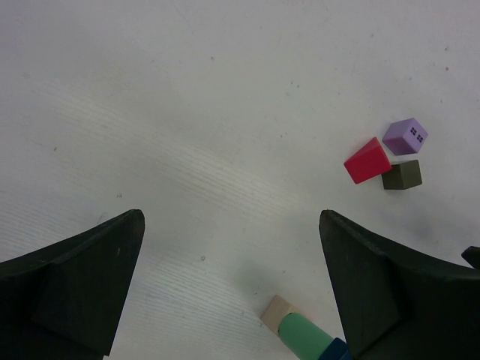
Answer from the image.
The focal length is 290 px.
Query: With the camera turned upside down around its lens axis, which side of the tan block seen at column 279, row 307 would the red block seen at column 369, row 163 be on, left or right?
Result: left
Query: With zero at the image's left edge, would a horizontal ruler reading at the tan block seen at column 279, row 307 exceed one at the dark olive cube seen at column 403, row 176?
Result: no
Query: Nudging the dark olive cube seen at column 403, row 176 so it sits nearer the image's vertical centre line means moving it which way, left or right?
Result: left
